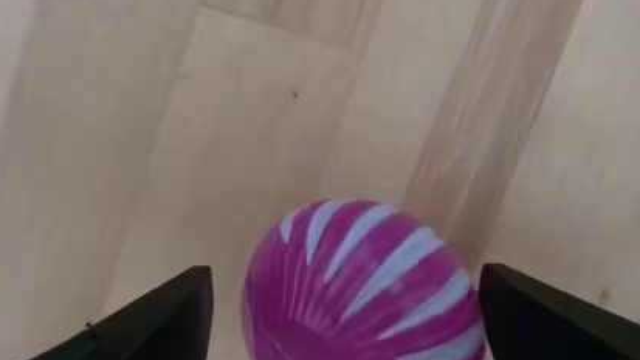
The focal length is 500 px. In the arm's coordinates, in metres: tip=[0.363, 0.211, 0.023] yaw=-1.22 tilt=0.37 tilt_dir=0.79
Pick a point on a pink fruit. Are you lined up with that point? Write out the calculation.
Pink fruit: pixel (361, 312)
Where the gripper would land: (343, 284)
Error right in the image: about 0.005 m
Error up in the image: about -0.003 m
Image right, in the arm's axes = (cos(yaw), sin(yaw)) = (cos(-1.22), sin(-1.22)) = (0.344, -0.939)
Image up, in the arm's axes = (-sin(yaw), cos(yaw)) = (0.939, 0.344)
Move = error right * image right + error up * image up = 0.005 * (0.344, -0.939) + (-0.003) * (0.939, 0.344) = (-0.001, -0.006) m
New position = tip + move = (0.363, 0.211) + (-0.001, -0.006) = (0.362, 0.205) m
Distance to move = sqrt((-0.001)^2 + (-0.006)^2) = 0.006 m
Lined up (within 0.02 m)? 0.006 < 0.02, so yes
